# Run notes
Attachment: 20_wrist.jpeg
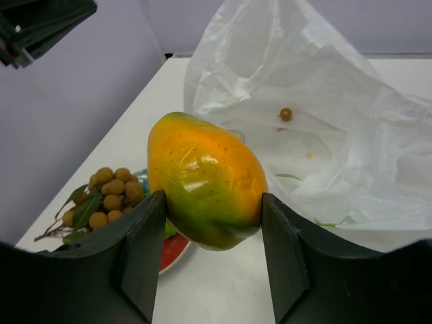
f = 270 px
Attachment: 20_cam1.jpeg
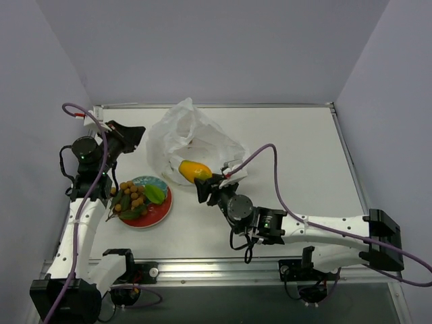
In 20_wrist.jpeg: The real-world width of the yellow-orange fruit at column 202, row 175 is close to 5 cm.
